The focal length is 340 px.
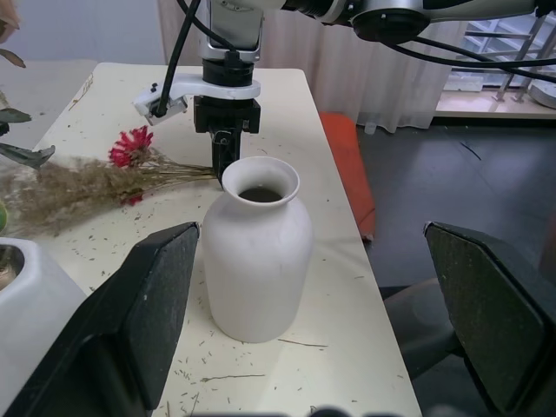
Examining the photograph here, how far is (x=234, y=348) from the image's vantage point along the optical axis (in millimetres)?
263

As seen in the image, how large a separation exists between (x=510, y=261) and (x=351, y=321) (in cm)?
22.8

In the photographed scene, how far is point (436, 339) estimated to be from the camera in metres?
0.42

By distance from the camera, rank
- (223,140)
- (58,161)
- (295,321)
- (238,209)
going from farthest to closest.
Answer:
(58,161), (223,140), (295,321), (238,209)

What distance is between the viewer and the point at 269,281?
0.22 meters

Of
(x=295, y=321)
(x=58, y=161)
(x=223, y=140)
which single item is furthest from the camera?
(x=58, y=161)

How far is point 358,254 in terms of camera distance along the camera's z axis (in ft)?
1.10

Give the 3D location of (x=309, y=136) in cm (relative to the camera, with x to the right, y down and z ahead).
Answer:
(4.5, -10.5, 48.9)

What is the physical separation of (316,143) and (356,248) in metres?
0.19

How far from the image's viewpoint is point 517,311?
0.07 meters

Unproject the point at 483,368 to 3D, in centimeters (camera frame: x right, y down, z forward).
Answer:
(4.6, 3.5, 7.5)

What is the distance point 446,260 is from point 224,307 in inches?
7.02

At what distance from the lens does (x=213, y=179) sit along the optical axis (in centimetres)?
40.4

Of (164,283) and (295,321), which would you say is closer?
(164,283)

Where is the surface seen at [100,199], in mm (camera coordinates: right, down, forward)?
(-191, -12, 365)

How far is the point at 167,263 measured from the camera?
7.7cm

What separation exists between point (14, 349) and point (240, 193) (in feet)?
0.45

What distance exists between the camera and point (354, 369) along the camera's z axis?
0.26 metres

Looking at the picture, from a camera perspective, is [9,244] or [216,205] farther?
[216,205]

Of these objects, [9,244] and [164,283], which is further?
[9,244]

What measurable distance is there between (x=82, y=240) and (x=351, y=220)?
0.27 metres

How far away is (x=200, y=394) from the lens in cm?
23.8
